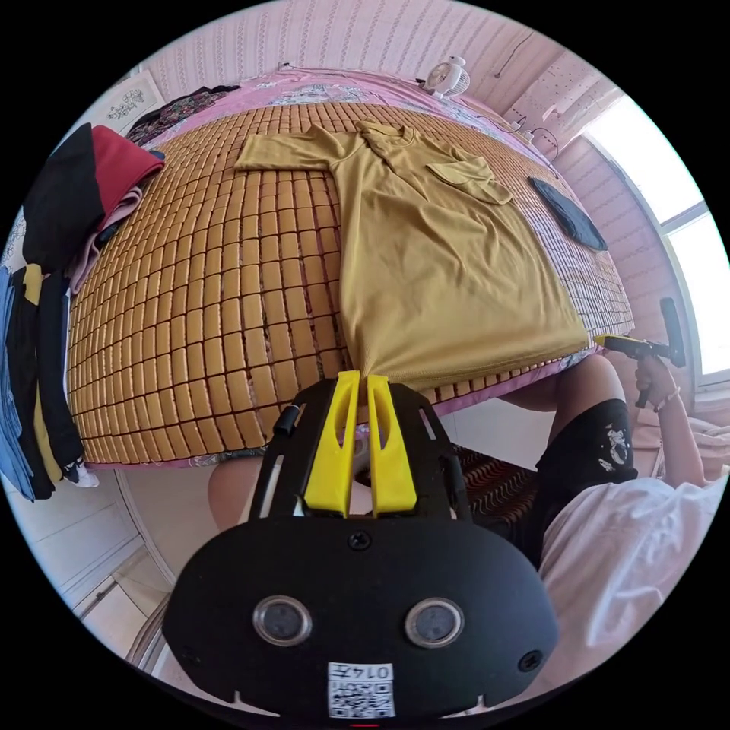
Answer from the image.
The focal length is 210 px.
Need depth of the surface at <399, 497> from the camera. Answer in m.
Somewhere near 0.062 metres.
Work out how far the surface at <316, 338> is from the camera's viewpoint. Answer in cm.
Looks like 22.3 centimetres.
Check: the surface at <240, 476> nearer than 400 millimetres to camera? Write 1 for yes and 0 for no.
1
